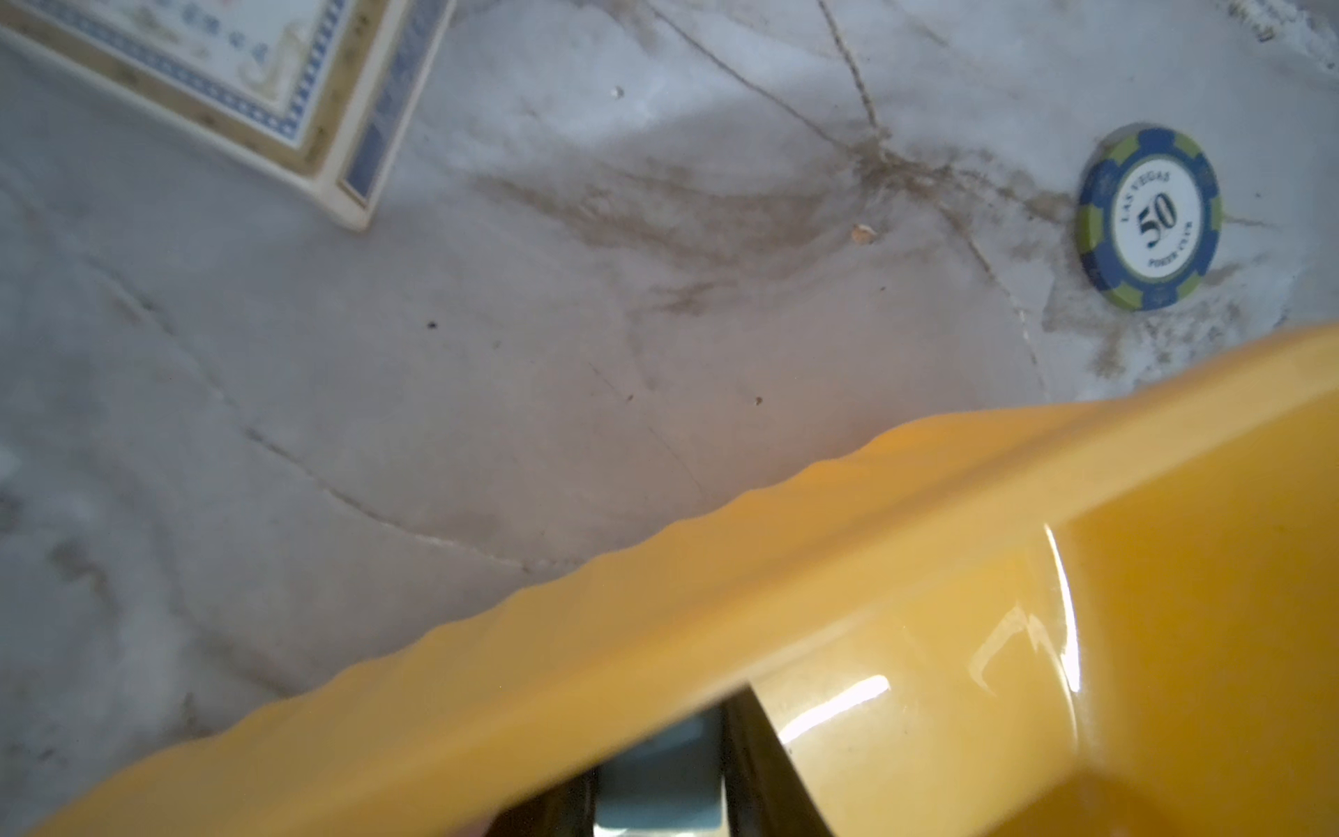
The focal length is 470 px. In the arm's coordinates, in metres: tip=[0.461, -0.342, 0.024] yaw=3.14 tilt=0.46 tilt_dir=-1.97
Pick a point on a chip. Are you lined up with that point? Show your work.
Chip: at (1151, 201)
Spot straight below the gripper: (657, 686)
Offset right in the picture ≈ 0.119 m
Offset up in the picture ≈ 0.101 m
Picture right, in the arm's axes = (cos(yaw), sin(yaw)) = (cos(3.14), sin(3.14)) = (-1.000, 0.002)
Picture up, in the arm's axes = (-sin(yaw), cos(yaw)) = (-0.002, -1.000)
Move = offset right × picture right + offset up × picture up = 0.119 × (-1.000, 0.002) + 0.101 × (-0.002, -1.000) = (-0.119, -0.101) m
New position = tip + move = (0.461, -0.342) + (-0.119, -0.101) = (0.342, -0.443) m
Distance to move = √((-0.119)² + (-0.101)²) = 0.156 m
Lined up (within 0.02 m)? 0.156 ≥ 0.02, so no
